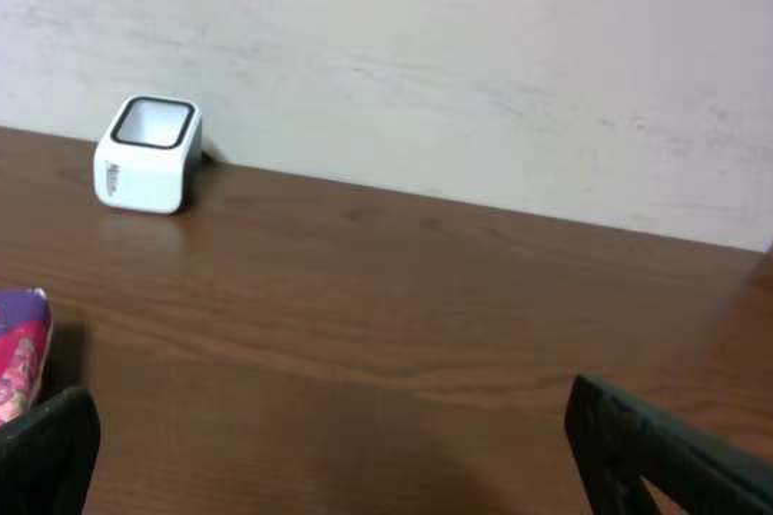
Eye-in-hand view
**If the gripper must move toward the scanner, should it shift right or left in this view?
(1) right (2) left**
(2) left

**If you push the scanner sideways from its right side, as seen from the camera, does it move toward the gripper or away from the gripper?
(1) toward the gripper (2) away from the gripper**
(2) away from the gripper

